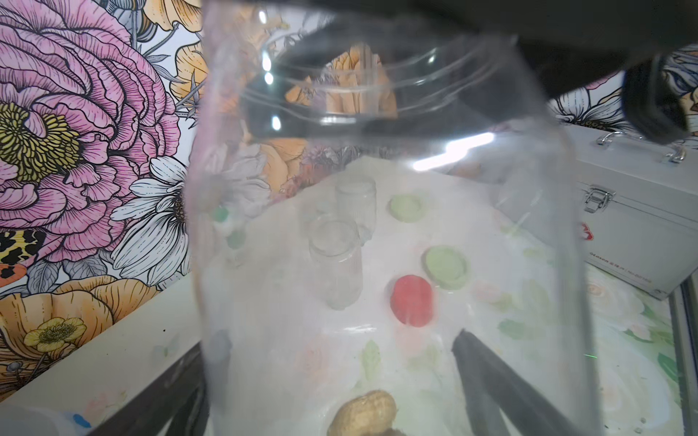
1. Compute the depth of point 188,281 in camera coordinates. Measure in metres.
0.498 metres.
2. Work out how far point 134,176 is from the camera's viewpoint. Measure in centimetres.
40.5 centimetres.
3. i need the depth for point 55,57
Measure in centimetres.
30.9 centimetres.
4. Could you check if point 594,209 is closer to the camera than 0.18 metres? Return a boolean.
False
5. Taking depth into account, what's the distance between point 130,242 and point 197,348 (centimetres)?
46.3 centimetres.
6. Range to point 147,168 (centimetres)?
41.6 centimetres.
